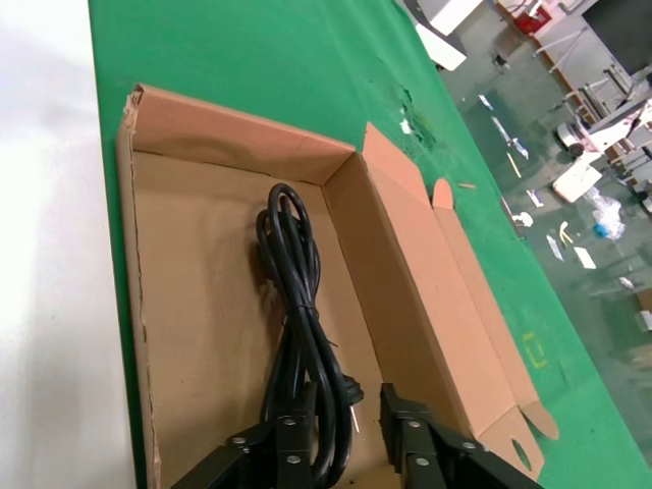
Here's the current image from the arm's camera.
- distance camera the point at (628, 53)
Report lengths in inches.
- 224.4 inches.
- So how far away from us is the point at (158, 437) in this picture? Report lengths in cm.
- 18.9 centimetres.
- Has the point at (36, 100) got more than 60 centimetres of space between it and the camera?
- No.
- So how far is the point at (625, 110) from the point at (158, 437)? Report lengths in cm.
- 561.3 centimetres.
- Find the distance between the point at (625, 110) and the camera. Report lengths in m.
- 4.376 metres.
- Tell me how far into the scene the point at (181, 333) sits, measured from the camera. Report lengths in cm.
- 22.1 centimetres.
